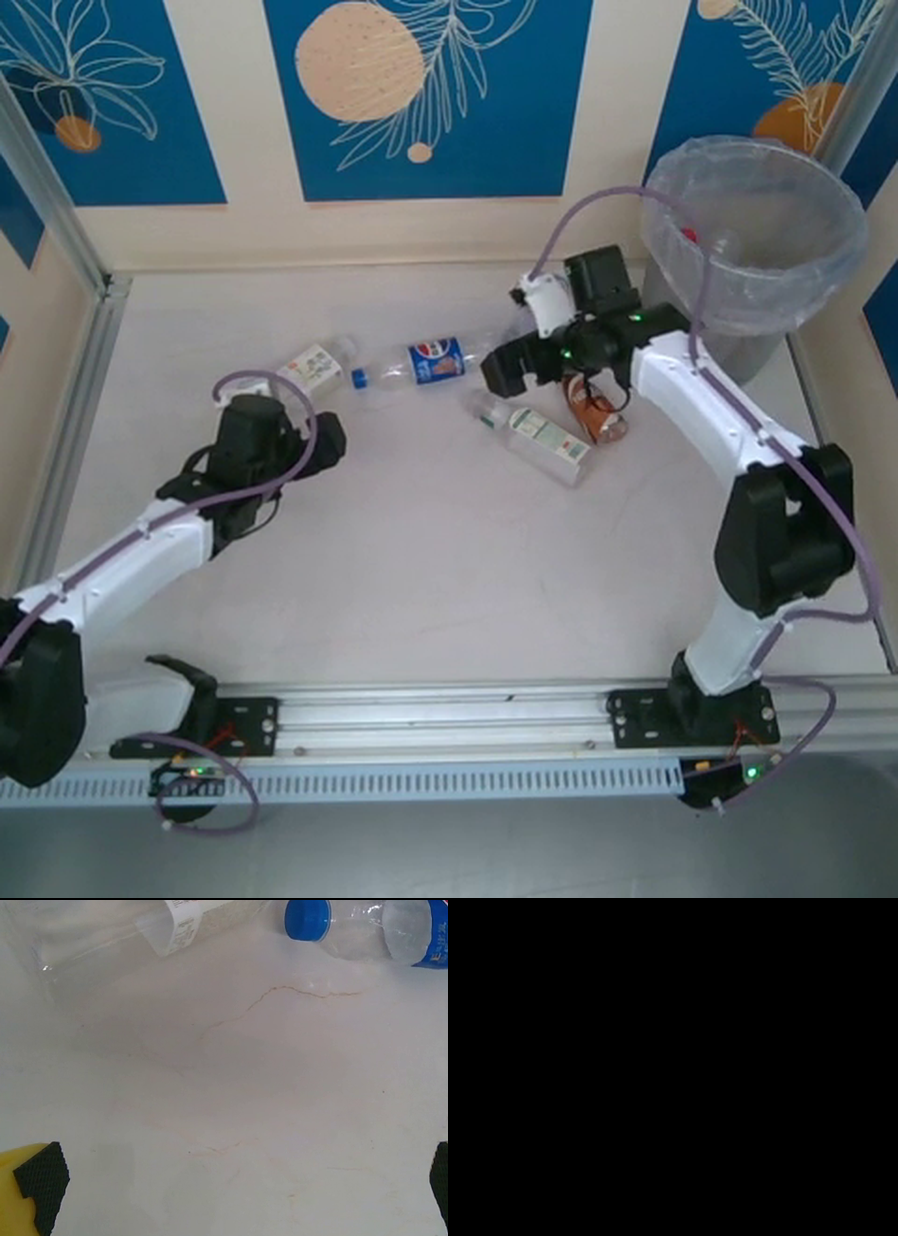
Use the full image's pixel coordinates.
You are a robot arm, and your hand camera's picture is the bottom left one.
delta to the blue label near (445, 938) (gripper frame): Right: 0.140 m, up: 0.013 m, forward: 0.190 m.
